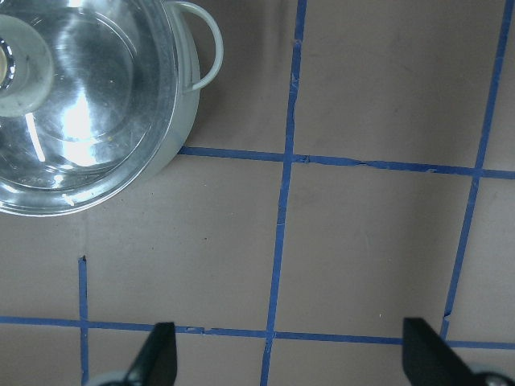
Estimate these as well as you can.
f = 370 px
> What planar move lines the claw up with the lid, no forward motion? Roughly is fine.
Left 7 in; up 6 in
